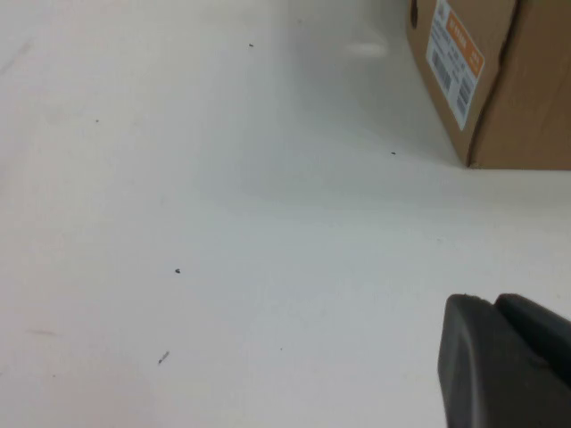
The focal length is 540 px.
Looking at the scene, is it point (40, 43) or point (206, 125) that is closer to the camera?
point (206, 125)

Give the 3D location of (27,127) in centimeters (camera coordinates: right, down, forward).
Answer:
(-17.0, -6.5, 36.3)

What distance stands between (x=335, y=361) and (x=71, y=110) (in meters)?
0.262

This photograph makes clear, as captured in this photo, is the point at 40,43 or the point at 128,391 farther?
the point at 40,43

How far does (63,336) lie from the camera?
24.5cm

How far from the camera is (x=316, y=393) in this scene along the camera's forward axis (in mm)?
228

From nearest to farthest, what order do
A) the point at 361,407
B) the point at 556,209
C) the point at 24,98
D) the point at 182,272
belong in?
the point at 361,407 < the point at 182,272 < the point at 556,209 < the point at 24,98

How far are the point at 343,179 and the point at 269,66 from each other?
0.505ft

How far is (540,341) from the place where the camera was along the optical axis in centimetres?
8.9

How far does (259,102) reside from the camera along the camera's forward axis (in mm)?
399

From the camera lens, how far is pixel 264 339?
0.247 meters

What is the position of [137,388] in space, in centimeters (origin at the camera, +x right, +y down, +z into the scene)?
(-6.0, 6.8, 22.7)

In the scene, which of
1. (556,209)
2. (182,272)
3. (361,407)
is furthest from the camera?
(556,209)

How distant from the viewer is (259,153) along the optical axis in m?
0.352

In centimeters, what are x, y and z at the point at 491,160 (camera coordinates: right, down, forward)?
(13.2, -4.1, 34.4)

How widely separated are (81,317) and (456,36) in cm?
29.1

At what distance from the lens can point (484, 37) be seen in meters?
0.318

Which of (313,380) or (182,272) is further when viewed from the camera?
(182,272)

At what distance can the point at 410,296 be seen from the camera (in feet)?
0.884

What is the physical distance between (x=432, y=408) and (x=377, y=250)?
0.092m

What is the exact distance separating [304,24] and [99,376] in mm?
384

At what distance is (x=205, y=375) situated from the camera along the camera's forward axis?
9.17 inches

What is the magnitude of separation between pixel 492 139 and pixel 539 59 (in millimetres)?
54
